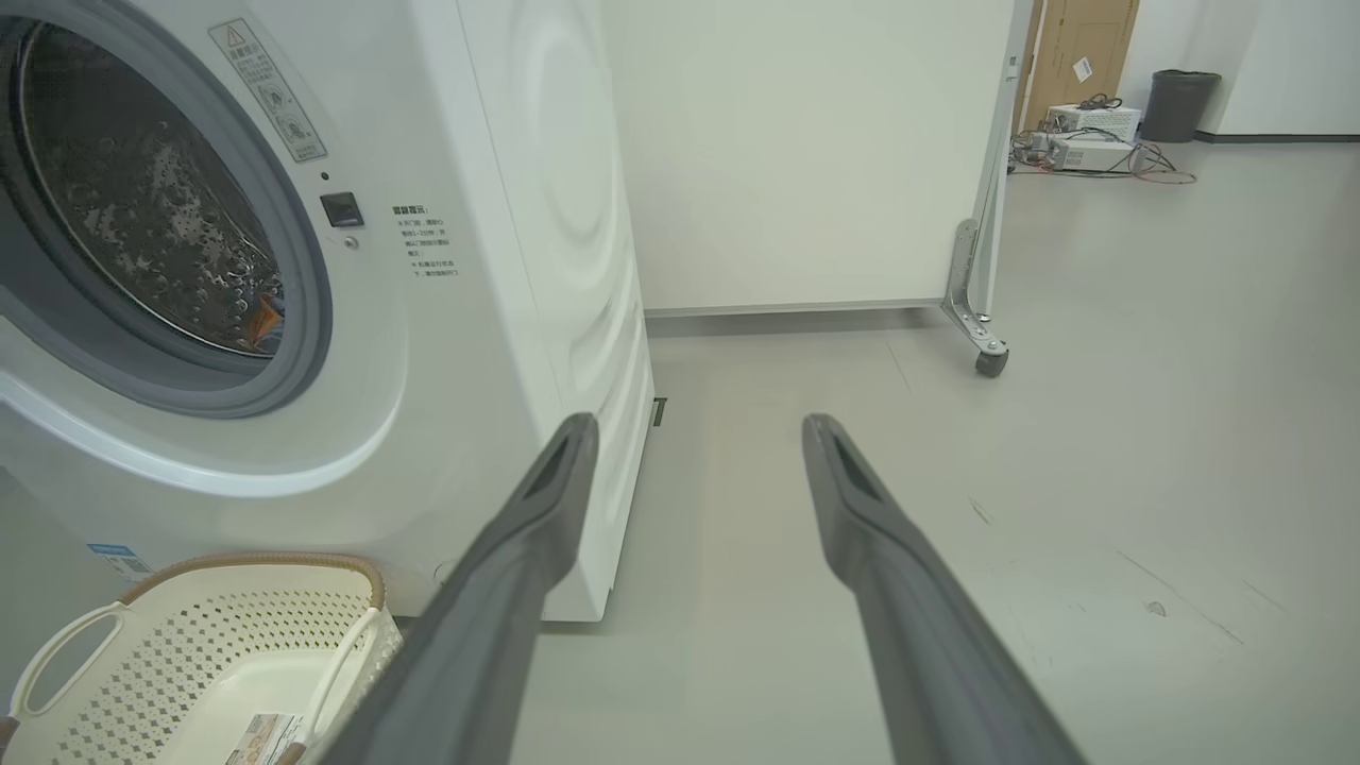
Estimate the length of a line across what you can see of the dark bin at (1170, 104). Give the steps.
Real size ≈ 21.9 cm
Opposite edges: (1148, 100), (1202, 111)
Size in the image = sqrt((1202 - 1148)^2 + (111 - 100)^2) = 55 px
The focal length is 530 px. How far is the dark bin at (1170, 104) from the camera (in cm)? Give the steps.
Distance = focal length * real size / size in the image = 530 * 21.9 / 55 = 211.0 cm
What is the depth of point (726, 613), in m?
0.547
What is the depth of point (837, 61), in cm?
74.8
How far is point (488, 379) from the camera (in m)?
0.353
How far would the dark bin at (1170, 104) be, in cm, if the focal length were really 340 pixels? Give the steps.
Distance = focal length * real size / size in the image = 340 * 21.9 / 55 = 135.4 cm
